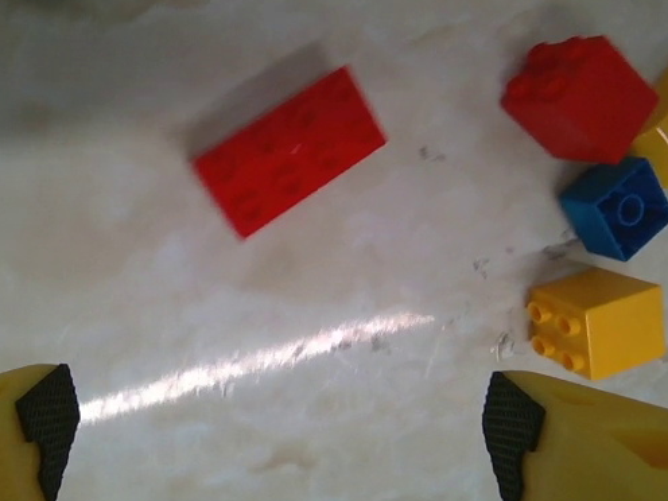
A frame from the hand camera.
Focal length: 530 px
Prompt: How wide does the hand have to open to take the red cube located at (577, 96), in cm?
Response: 5.3 centimetres

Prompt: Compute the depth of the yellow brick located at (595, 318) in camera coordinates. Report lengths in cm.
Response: 20.7 centimetres

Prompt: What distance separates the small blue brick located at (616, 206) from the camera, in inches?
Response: 8.5 inches

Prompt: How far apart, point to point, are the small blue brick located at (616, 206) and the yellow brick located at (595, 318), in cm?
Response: 4.7 centimetres

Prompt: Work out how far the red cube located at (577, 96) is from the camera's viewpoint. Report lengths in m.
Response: 0.192 metres

